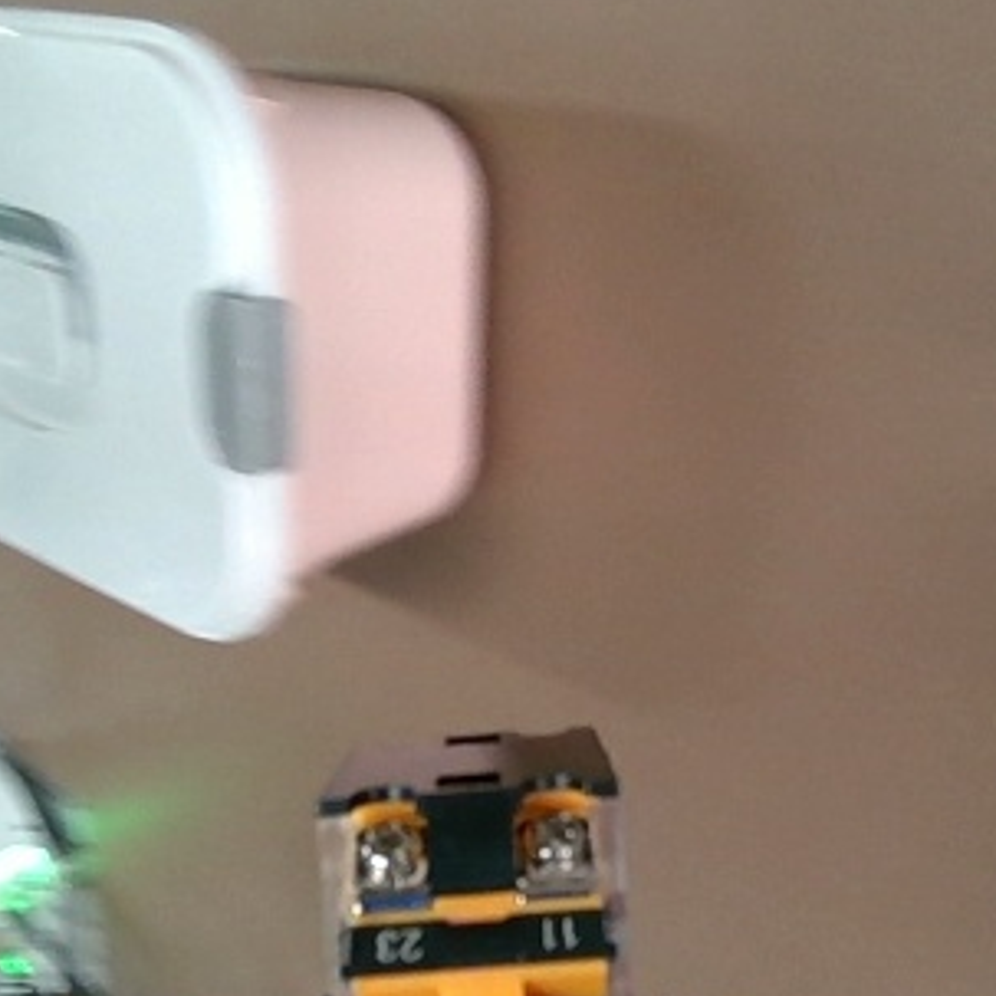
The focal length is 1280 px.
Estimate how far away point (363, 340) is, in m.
0.514
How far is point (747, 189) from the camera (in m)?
0.480
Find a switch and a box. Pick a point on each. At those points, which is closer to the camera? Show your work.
Switch: at (478, 922), depth ≈ 13.3 cm
Box: at (73, 382), depth ≈ 52.9 cm
Depths: 13.3 < 52.9
Closer to the camera: switch
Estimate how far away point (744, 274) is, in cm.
49.1
